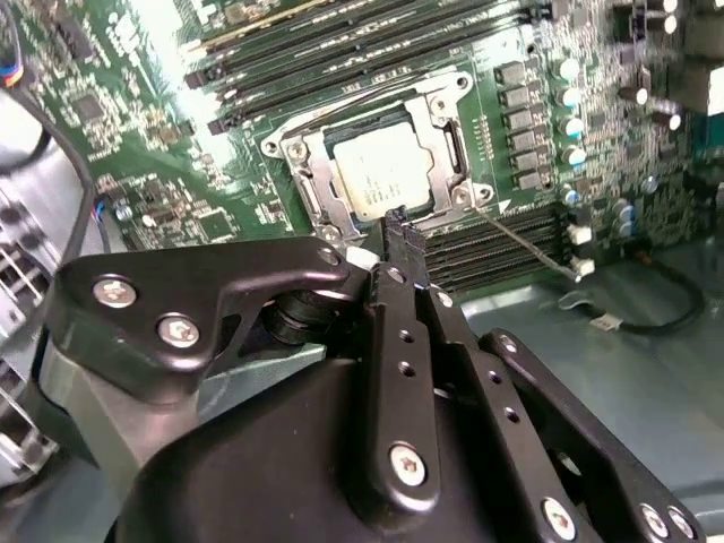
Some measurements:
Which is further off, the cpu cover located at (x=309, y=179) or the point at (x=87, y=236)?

the point at (x=87, y=236)

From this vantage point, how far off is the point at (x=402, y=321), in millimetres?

99 millimetres

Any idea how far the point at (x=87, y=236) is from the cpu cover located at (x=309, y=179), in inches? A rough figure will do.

6 inches

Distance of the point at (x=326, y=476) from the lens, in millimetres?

64 millimetres

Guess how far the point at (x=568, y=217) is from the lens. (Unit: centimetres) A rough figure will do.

22 centimetres

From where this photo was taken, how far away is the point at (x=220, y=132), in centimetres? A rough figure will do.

21 centimetres

